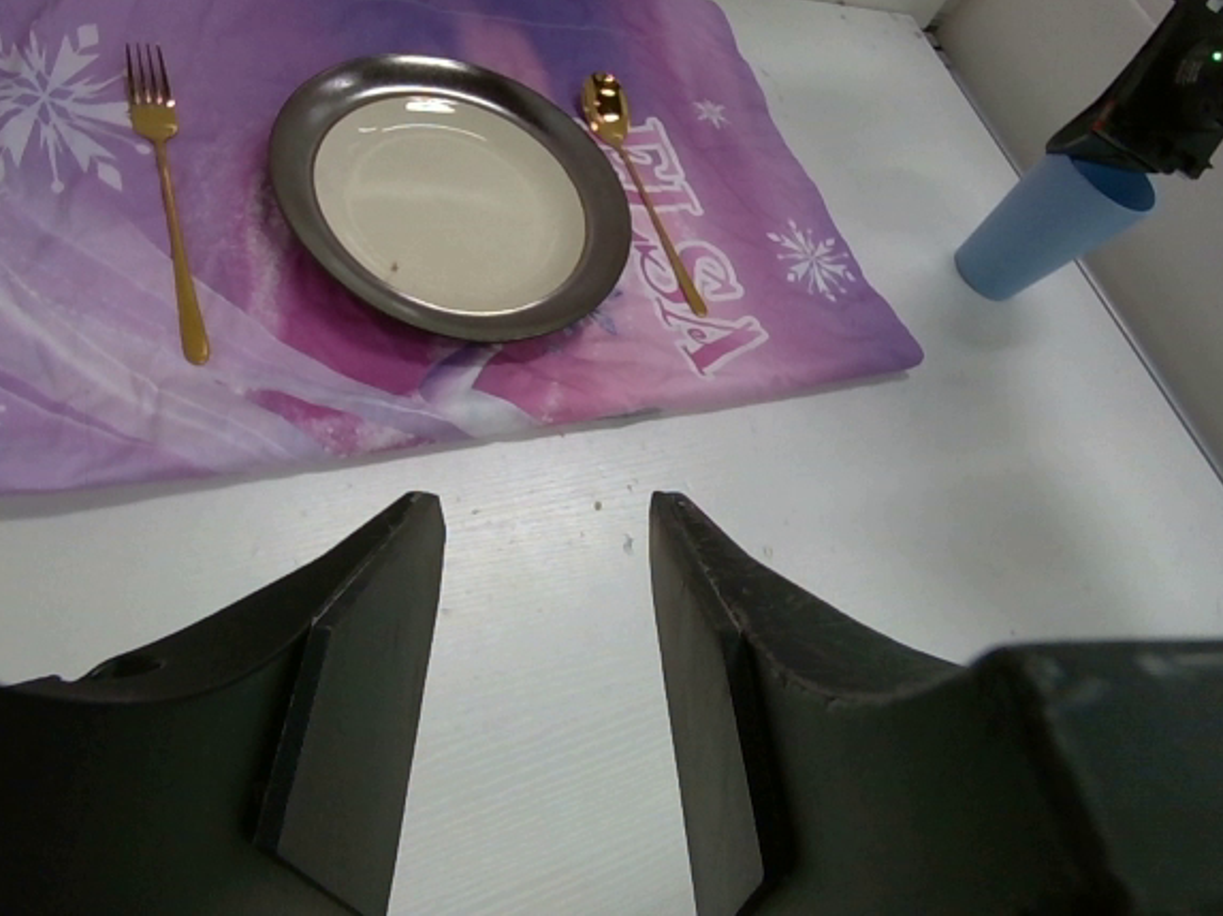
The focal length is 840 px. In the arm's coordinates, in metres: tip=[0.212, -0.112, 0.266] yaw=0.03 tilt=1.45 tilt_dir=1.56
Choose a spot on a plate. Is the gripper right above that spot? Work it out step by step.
Plate: pixel (442, 188)
Spot straight below the gripper: (358, 753)
Offset right in the picture ≈ 0.008 m
Offset up in the picture ≈ 0.331 m
Picture right, in the arm's axes = (cos(yaw), sin(yaw)) = (cos(0.03), sin(0.03)) = (1.000, 0.030)
Picture up, in the arm's axes = (-sin(yaw), cos(yaw)) = (-0.030, 1.000)
Move = offset right × picture right + offset up × picture up = 0.008 × (1.000, 0.030) + 0.331 × (-0.030, 1.000) = (-0.002, 0.331) m
New position = tip + move = (0.212, -0.112) + (-0.002, 0.331) = (0.210, 0.219) m
Length of the move = √((-0.002)² + 0.331²) = 0.331 m
Lined up (within 0.02 m)? 0.331 ≥ 0.02, so no
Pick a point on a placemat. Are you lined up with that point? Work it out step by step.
Placemat: pixel (86, 393)
Spot straight below the gripper: (358, 753)
Offset right in the picture ≈ -0.147 m
Offset up in the picture ≈ 0.148 m
Picture right, in the arm's axes = (cos(yaw), sin(yaw)) = (cos(0.03), sin(0.03)) = (1.000, 0.030)
Picture up, in the arm's axes = (-sin(yaw), cos(yaw)) = (-0.030, 1.000)
Move = offset right × picture right + offset up × picture up = -0.147 × (1.000, 0.030) + 0.148 × (-0.030, 1.000) = (-0.151, 0.144) m
New position = tip + move = (0.212, -0.112) + (-0.151, 0.144) = (0.061, 0.032) m
Length of the move = √((-0.151)² + 0.144²) = 0.209 m
Lined up (within 0.02 m)? 0.209 ≥ 0.02, so no
